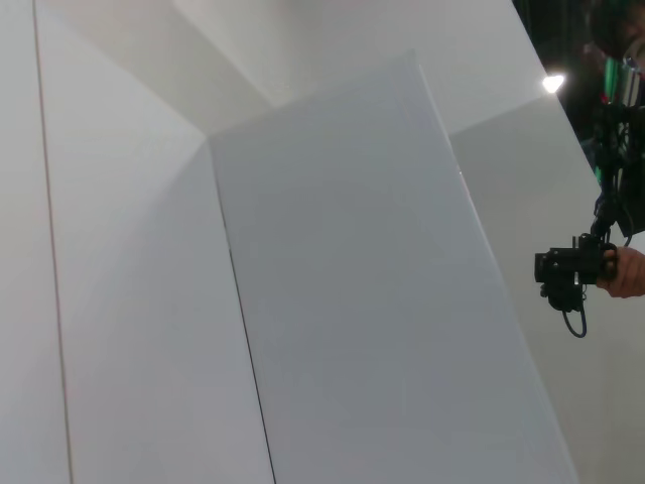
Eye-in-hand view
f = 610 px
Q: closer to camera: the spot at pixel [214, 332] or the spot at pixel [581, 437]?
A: the spot at pixel [214, 332]
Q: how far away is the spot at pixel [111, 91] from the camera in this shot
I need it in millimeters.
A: ~864 mm
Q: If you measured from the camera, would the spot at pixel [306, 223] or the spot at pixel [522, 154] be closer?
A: the spot at pixel [306, 223]
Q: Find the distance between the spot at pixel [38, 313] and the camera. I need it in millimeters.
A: ~585 mm
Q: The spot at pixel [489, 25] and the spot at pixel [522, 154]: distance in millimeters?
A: ~512 mm
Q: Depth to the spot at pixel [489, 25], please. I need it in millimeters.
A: ~2203 mm
